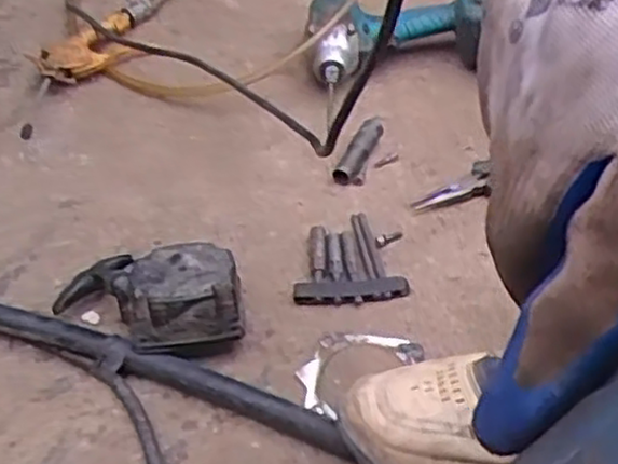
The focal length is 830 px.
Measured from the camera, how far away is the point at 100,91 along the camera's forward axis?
0.891 m

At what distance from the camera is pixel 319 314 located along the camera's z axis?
2.147 feet

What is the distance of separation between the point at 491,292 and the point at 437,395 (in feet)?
0.556

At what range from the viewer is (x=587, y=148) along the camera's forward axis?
17.1 cm

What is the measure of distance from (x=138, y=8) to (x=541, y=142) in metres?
0.910

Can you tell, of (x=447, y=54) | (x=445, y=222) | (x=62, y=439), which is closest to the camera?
(x=62, y=439)

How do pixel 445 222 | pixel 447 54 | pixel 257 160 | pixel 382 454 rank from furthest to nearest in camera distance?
pixel 447 54
pixel 257 160
pixel 445 222
pixel 382 454

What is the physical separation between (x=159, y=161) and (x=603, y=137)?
67.8 cm

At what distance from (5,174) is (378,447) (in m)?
0.484

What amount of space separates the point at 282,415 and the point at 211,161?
31.1 cm

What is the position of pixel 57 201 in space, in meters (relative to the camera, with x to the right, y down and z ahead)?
(-0.232, -0.028, 0.774)

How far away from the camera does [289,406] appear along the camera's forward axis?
0.583 meters

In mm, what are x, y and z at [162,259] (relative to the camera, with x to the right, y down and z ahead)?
(-114, 21, 647)

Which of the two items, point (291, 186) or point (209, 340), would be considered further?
point (291, 186)

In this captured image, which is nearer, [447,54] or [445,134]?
[445,134]

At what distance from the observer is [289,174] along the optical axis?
31.06 inches

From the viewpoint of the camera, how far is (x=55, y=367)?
0.641 meters

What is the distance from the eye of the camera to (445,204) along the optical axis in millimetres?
739

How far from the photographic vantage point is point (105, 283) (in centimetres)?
65.3

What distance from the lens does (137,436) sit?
0.592 metres

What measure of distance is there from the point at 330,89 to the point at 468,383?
1.337 ft

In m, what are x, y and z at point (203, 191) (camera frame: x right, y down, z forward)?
(-0.098, -0.038, 0.778)

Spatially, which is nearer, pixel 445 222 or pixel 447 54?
pixel 445 222
